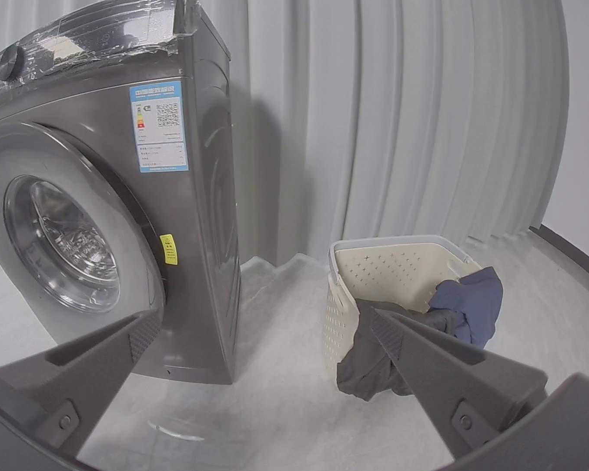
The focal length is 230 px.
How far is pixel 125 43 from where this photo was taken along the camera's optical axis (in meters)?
0.150

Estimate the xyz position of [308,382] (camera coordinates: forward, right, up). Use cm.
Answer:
(60.6, 4.9, -42.0)

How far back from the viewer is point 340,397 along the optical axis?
56.8cm

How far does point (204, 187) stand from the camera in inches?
11.40

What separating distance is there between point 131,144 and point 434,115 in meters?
1.047

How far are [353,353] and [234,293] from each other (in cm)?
35.4

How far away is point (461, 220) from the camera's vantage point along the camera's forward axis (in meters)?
1.125

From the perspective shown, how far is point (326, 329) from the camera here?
641 mm

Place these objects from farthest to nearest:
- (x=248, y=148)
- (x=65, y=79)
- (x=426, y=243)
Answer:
(x=248, y=148)
(x=426, y=243)
(x=65, y=79)

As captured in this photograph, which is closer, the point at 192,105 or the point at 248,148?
the point at 192,105

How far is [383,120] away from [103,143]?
0.861 metres

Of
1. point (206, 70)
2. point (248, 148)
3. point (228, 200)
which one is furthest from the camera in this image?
point (248, 148)

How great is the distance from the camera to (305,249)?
1.084 m

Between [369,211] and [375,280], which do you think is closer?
[375,280]

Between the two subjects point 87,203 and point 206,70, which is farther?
point 206,70

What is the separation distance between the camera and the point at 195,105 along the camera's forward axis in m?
0.233

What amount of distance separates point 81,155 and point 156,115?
107 mm

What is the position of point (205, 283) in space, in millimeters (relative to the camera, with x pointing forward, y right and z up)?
(350, -142, -81)

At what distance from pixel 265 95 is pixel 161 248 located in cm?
63.7

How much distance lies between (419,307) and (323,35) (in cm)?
98.5

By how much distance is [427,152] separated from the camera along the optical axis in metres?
0.866

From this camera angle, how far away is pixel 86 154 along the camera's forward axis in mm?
216

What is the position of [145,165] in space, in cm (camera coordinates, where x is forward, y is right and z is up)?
(23.8, -18.7, 8.4)
